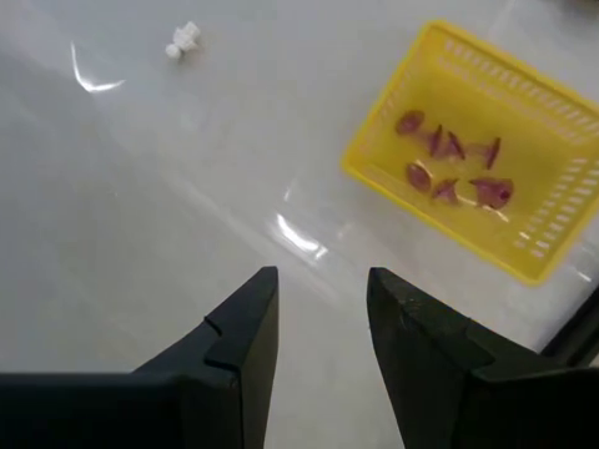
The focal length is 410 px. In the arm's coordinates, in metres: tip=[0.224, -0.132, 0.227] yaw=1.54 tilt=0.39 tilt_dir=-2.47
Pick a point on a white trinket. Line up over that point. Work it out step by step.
White trinket: at (184, 41)
Where the gripper would land: (380, 230)
Gap right in the picture ≈ -0.161 m
Gap up in the picture ≈ 0.156 m
Picture right, in the arm's axes = (cos(yaw), sin(yaw)) = (cos(1.54), sin(1.54)) = (0.031, 1.000)
Picture up, in the arm's axes = (-sin(yaw), cos(yaw)) = (-1.000, 0.031)
Move = gap right · picture right + gap up · picture up = -0.161 · (0.031, 1.000) + 0.156 · (-1.000, 0.031) = (-0.161, -0.156) m
Goal = tip + move = (0.224, -0.132) + (-0.161, -0.156) = (0.063, -0.288) m
Distance to move = √((-0.161)² + (-0.156)²) = 0.224 m
Lined up already (within 0.02 m)? 0.224 ≥ 0.02, so no
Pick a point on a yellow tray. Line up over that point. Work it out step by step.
Yellow tray: at (597, 198)
Where the gripper would land: (380, 230)
Gap right in the picture ≈ 0.133 m
Gap up in the picture ≈ 0.026 m
Picture right, in the arm's axes = (cos(yaw), sin(yaw)) = (cos(1.54), sin(1.54)) = (0.031, 1.000)
Picture up, in the arm's axes = (-sin(yaw), cos(yaw)) = (-1.000, 0.031)
Move = gap right · picture right + gap up · picture up = 0.133 · (0.031, 1.000) + 0.026 · (-1.000, 0.031) = (-0.022, 0.134) m
Goal = tip + move = (0.224, -0.132) + (-0.022, 0.134) = (0.202, 0.002) m
Distance to move = √((-0.022)² + 0.134²) = 0.136 m
Lined up already (within 0.02 m)? 0.136 ≥ 0.02, so no
